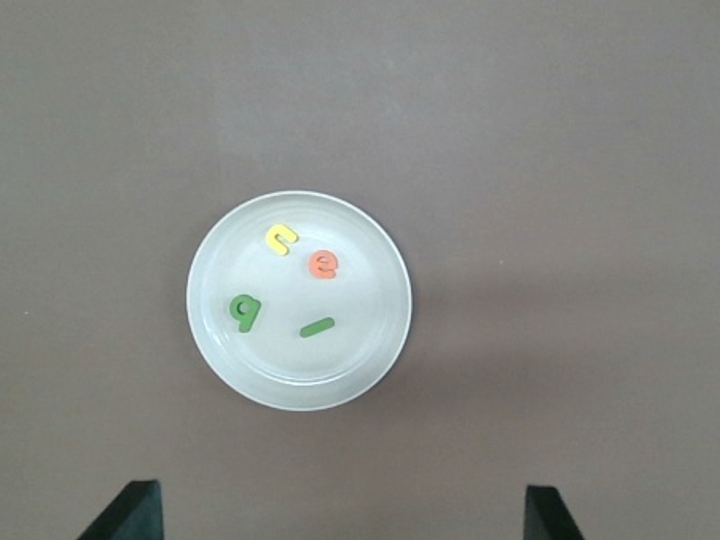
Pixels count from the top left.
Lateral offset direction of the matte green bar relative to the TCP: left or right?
Left.
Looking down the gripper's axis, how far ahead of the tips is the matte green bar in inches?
15.7 inches.
